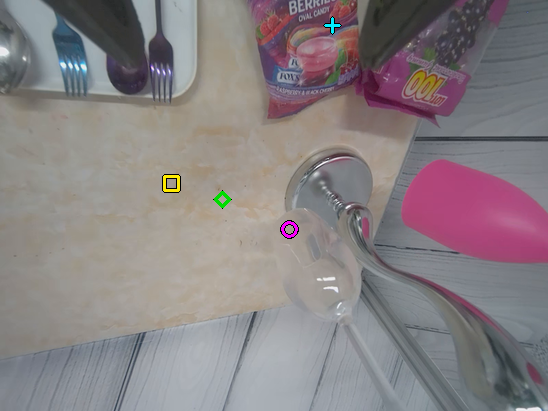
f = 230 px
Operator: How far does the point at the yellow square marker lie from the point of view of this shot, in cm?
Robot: 30.4 cm
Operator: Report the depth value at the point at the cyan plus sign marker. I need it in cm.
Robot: 24.1 cm
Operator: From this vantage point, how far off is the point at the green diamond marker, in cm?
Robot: 33.9 cm
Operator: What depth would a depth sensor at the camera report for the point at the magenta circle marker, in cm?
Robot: 24.2 cm
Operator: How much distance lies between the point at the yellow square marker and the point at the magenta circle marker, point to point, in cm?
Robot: 17.4 cm
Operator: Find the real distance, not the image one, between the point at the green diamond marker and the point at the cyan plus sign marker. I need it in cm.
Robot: 24.1 cm
